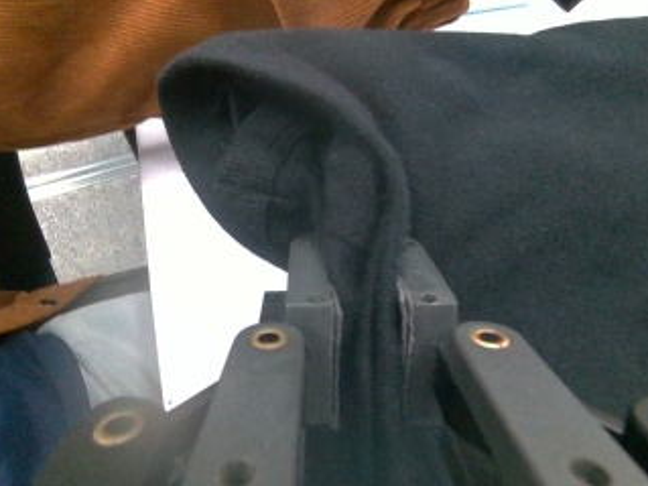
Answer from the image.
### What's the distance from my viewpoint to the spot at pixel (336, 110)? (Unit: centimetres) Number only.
10.3

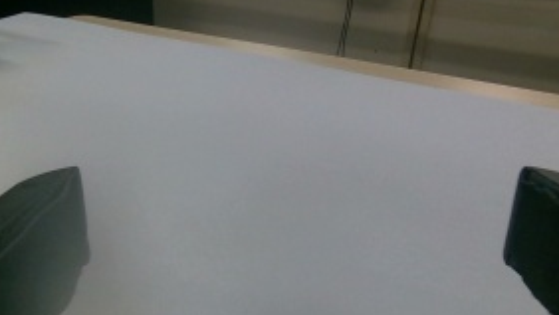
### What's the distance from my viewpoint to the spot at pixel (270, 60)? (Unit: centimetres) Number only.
47.6

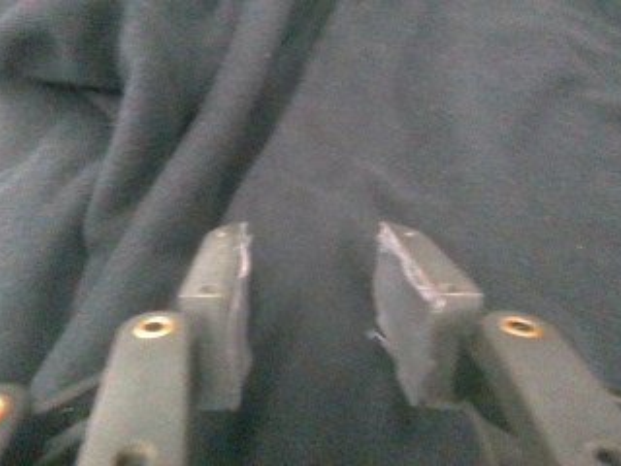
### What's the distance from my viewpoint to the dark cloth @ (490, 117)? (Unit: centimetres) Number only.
17.3

